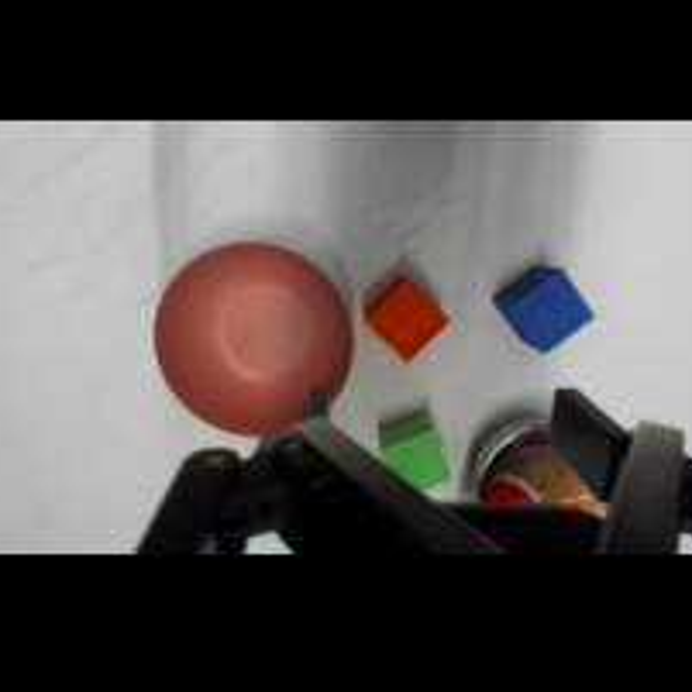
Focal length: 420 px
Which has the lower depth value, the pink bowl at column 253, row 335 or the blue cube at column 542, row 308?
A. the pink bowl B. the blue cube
B
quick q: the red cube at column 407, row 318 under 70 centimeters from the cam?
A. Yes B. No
A
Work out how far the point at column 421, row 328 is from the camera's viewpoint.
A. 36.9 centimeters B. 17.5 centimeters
A
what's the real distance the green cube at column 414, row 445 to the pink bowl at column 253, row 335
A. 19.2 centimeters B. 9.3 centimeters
A
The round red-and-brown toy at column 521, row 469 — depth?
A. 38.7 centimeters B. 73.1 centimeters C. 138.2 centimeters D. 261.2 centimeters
A
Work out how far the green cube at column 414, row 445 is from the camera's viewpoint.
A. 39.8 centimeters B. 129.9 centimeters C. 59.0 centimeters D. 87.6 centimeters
A
